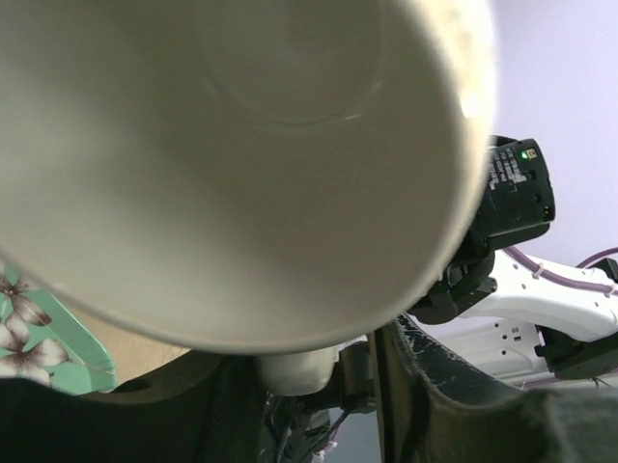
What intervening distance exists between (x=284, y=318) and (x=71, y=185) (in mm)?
48

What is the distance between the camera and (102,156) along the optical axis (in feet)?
0.301

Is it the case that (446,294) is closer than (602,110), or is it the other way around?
(446,294)

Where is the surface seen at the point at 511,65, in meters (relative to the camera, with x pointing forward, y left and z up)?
(0.669, -0.342, 0.282)

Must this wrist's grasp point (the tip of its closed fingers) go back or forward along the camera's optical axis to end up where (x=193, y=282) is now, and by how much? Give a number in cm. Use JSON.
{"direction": "back", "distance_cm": 6.2}

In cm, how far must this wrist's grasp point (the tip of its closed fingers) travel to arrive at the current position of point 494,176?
15.3

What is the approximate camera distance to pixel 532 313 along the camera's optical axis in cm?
35.6

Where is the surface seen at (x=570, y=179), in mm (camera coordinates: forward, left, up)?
(707, -475, 94)

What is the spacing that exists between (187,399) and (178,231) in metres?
0.039

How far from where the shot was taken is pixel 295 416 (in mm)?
575

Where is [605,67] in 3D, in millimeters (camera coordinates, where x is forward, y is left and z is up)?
(633, -489, 272)

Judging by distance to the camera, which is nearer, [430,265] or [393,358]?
[430,265]

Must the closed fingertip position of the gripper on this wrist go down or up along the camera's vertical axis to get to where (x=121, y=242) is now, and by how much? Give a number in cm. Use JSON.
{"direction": "up", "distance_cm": 2.4}

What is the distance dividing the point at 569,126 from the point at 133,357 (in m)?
0.738

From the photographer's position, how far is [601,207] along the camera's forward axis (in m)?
0.708

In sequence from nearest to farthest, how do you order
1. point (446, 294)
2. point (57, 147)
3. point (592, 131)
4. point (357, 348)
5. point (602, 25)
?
point (57, 147) < point (446, 294) < point (357, 348) < point (602, 25) < point (592, 131)

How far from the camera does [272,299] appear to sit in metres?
0.084

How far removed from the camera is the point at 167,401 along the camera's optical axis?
0.063 m

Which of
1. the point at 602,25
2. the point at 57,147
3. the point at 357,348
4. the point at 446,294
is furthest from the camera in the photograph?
the point at 602,25

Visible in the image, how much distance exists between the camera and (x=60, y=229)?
0.080m

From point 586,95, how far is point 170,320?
79.9 centimetres

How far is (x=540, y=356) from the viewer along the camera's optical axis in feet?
1.441

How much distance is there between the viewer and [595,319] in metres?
0.367

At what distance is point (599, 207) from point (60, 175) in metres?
0.855

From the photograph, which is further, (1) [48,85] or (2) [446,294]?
(2) [446,294]

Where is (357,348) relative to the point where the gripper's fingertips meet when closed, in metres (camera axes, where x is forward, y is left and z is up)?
(0.426, -0.061, -0.137)

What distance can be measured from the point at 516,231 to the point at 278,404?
16.04 inches
